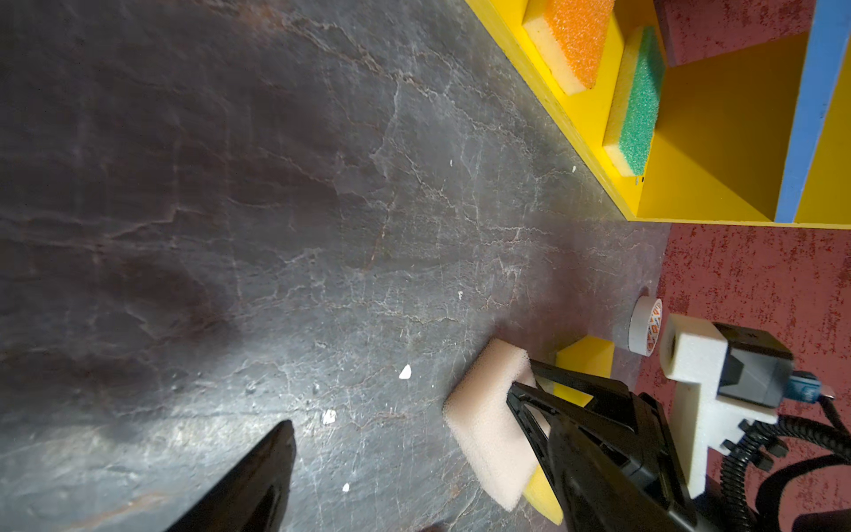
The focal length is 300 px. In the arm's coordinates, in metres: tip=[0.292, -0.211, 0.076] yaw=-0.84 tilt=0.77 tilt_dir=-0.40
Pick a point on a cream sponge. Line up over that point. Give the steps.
Cream sponge: at (481, 413)
Spot straight below the gripper: (325, 358)
Gap right in the picture: about 0.094 m
Gap up in the picture: about -0.057 m
Picture right, in the arm's axes = (cos(yaw), sin(yaw)) = (cos(-0.84), sin(-0.84)) = (0.667, -0.745)
Picture up, in the arm's axes = (-sin(yaw), cos(yaw)) = (0.745, 0.667)
Move = gap right * picture right + gap up * picture up = 0.094 * (0.667, -0.745) + (-0.057) * (0.745, 0.667) = (0.020, -0.108) m
Target = tip + move = (0.292, -0.211) + (0.020, -0.108) = (0.312, -0.319) m
Length of the move = sqrt(0.020^2 + (-0.108)^2) = 0.110 m
Lined up before the move (within 0.02 m)? 0.110 >= 0.02, so no
